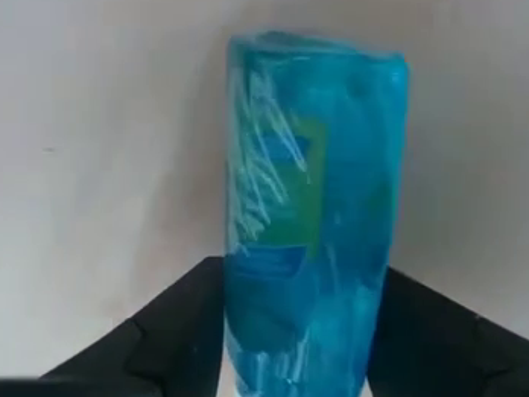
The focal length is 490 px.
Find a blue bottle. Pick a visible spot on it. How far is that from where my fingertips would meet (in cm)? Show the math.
Where the fingertips would meet: pixel (295, 269), depth ≈ 11.0 cm
Blue bottle: pixel (318, 92), depth ≈ 7.0 cm
Ahead = object depth − fingertip depth = 7.0 − 11.0 = -4.0 cm
Right of the fingertips ≈ 0.0 cm
Down from the fingertips ≈ -3.2 cm
Straight-line distance = √(ahead² + right² + down²) = √((-4.0)² + 0.0² + (-3.2)²) = 5.1 cm
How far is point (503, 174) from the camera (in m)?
0.091
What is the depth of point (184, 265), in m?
0.110
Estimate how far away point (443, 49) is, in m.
0.085
